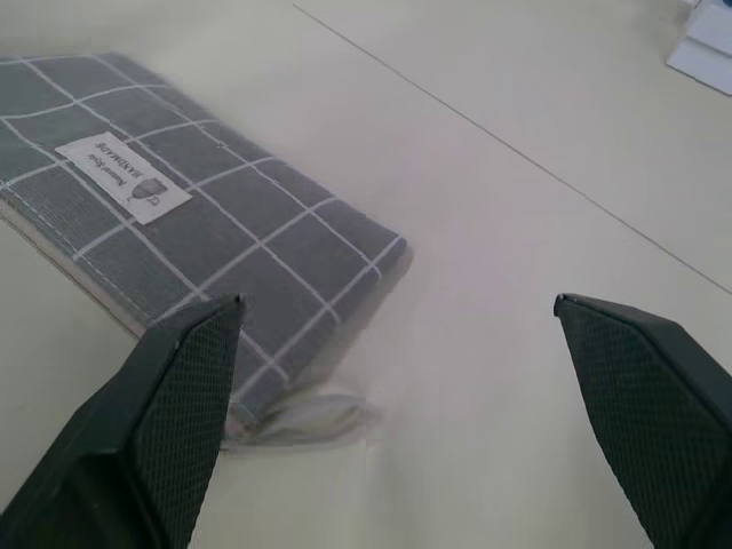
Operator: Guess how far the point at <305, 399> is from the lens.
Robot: about 183 mm
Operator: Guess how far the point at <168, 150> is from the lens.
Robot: about 225 mm
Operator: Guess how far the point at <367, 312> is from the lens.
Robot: about 211 mm
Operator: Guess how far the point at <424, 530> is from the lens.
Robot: about 164 mm
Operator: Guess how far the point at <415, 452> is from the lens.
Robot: about 182 mm
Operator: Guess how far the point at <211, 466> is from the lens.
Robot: about 78 mm
